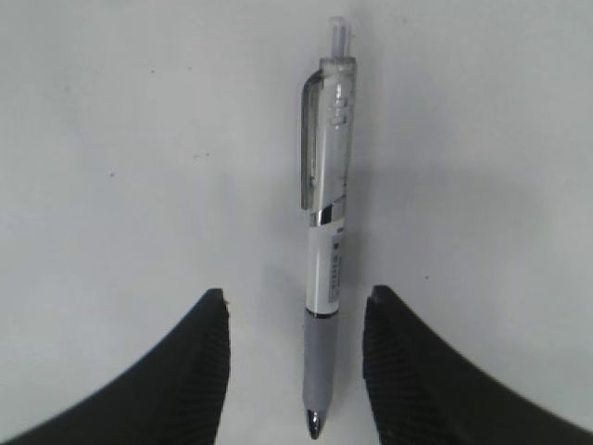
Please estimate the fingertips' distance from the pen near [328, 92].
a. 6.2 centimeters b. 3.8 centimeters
a
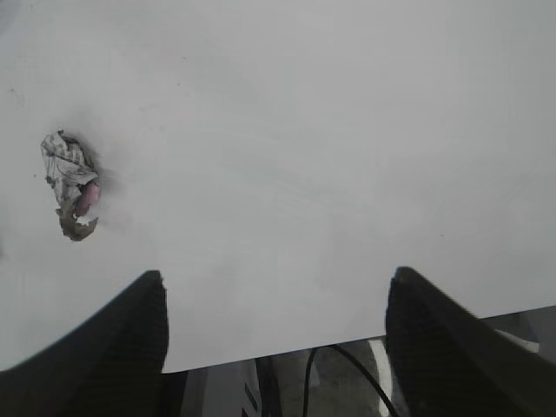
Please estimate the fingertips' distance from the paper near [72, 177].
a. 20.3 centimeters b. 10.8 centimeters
a
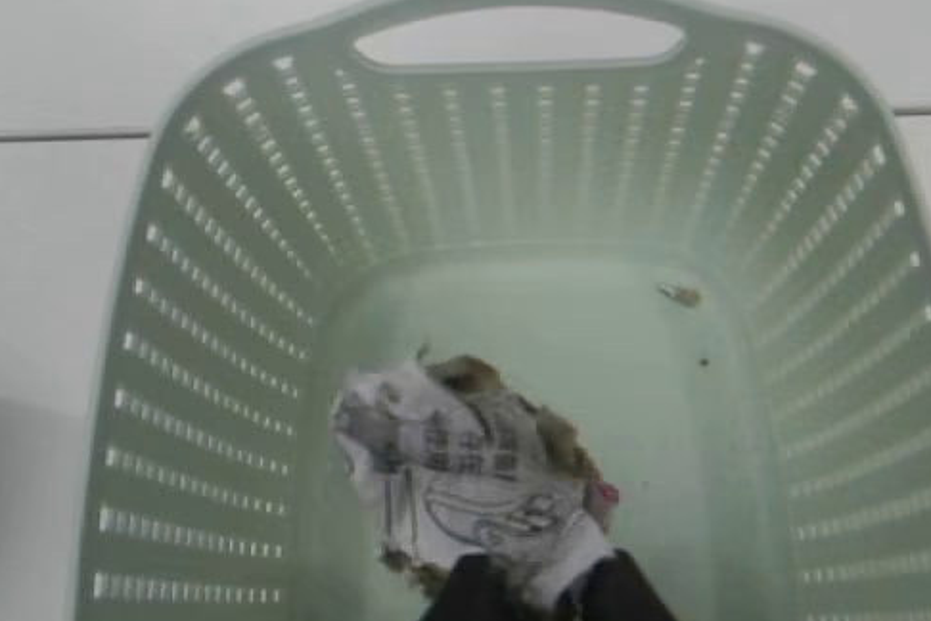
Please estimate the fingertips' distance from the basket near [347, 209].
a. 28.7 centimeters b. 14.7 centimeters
b
